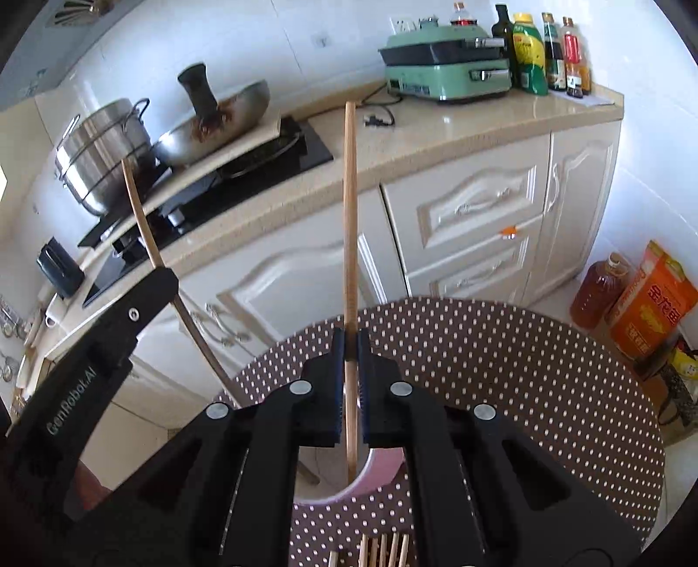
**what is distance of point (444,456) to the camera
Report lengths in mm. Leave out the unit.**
50

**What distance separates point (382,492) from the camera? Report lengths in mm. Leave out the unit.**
170

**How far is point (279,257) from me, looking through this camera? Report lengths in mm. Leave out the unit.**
445

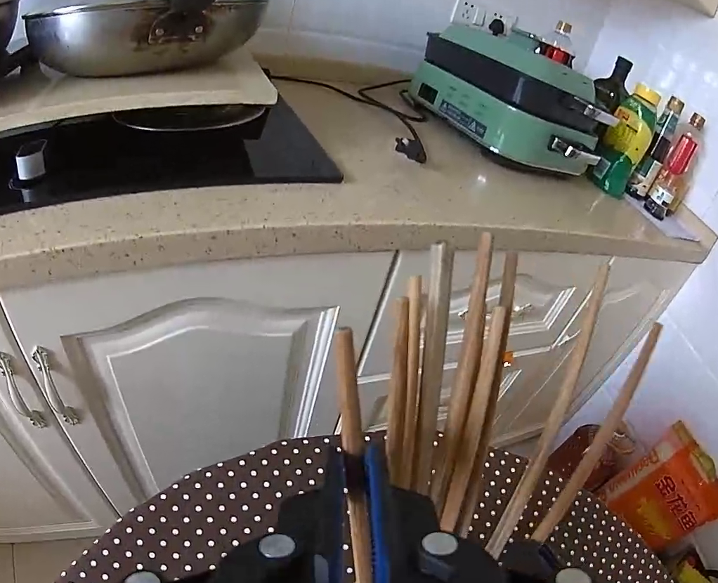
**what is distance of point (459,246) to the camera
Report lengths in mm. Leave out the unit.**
459

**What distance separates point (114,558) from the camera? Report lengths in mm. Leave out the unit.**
204

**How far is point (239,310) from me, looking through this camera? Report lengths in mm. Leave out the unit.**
425

